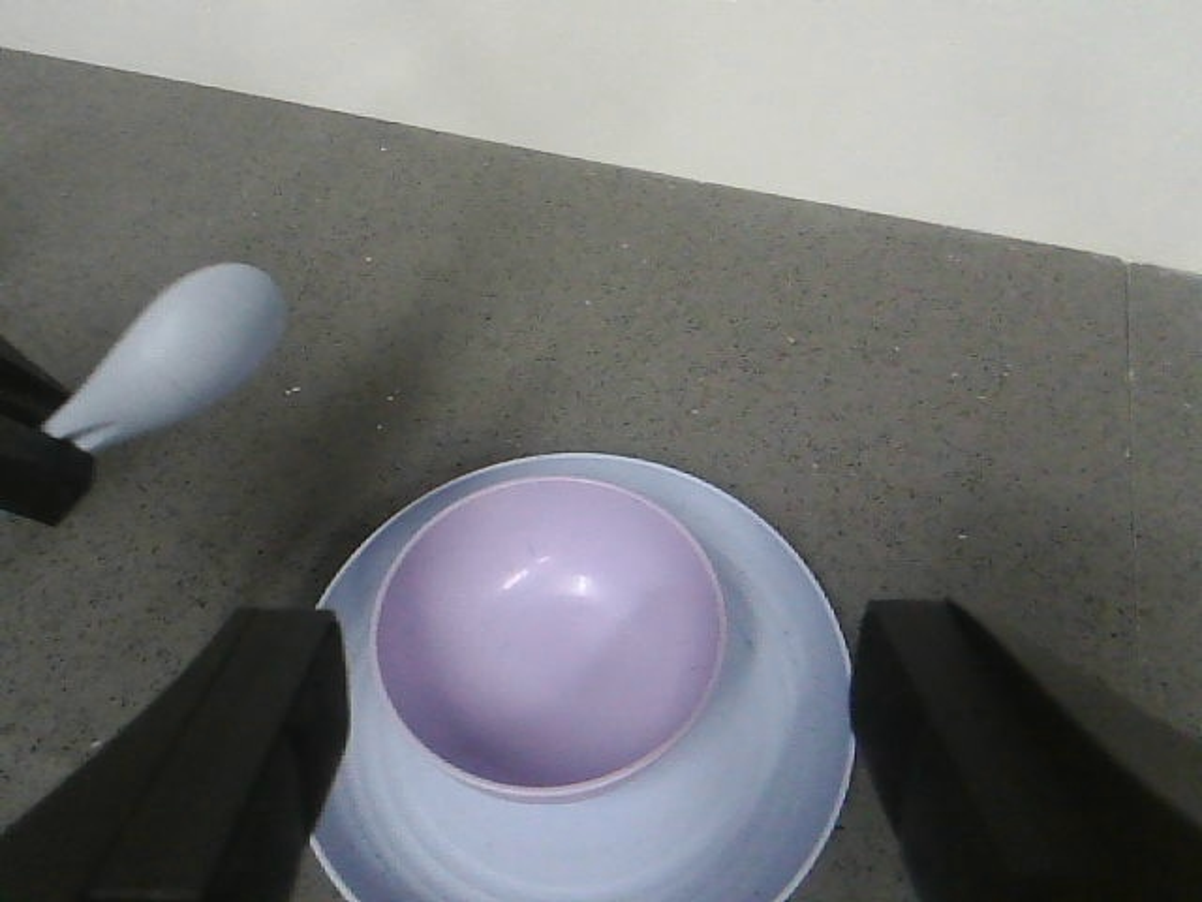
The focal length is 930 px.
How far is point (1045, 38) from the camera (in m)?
0.511
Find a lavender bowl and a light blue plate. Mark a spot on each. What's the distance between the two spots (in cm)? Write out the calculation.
Lavender bowl: at (549, 624), depth ≈ 39.6 cm
Light blue plate: at (727, 818), depth ≈ 34.5 cm
Gap across the image ≈ 9.1 cm
Depth gap = 39.6 − 34.5 = 5.1 cm
Distance = √(gap across the image² + depth gap²) = √(9.1² + 5.1²) = 10.4 cm
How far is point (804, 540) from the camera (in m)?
0.443
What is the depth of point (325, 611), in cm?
10.7
